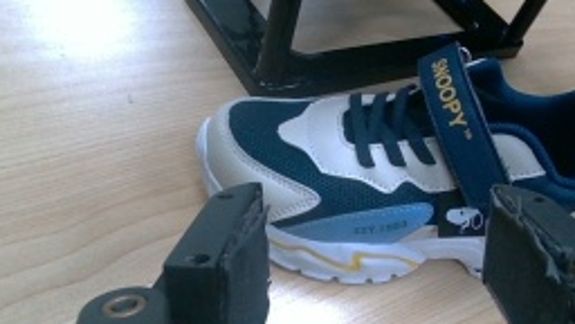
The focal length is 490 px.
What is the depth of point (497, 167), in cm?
20.4
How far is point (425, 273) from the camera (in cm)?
26.7
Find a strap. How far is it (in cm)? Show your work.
Location: (463, 133)
Endpoints: (439, 139), (485, 122)
Apparent size = sqrt((485 - 439)^2 + (139 - 122)^2) = 49 px
True size ≈ 2.0 cm
Depth = focal length * true size / apparent size = 490 * 2.0 / 49 = 20.0 cm
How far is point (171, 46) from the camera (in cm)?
30.9
